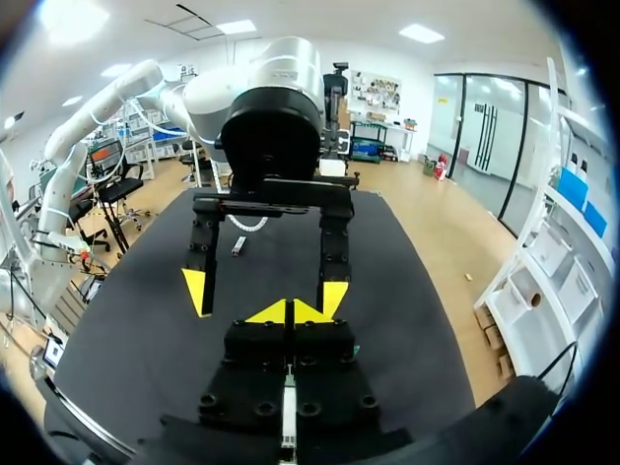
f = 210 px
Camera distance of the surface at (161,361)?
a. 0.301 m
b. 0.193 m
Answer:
b
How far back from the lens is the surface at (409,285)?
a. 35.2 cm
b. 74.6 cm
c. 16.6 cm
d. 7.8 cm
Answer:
a
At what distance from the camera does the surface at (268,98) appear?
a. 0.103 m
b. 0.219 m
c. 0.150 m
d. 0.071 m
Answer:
a
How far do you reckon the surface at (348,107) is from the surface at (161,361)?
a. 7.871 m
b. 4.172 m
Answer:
b
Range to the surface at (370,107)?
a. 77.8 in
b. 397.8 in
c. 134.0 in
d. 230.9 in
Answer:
c
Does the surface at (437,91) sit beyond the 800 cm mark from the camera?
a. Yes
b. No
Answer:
b
